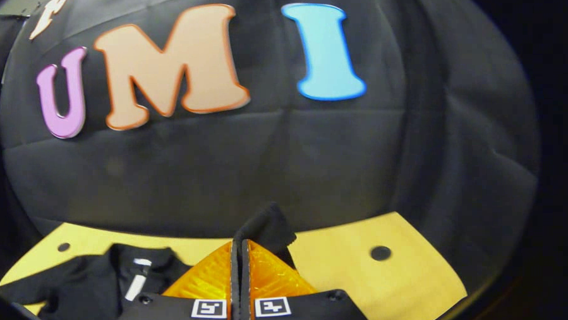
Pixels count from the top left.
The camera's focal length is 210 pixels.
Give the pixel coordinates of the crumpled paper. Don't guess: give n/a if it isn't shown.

n/a

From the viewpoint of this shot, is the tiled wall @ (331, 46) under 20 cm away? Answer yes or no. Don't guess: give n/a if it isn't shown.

n/a

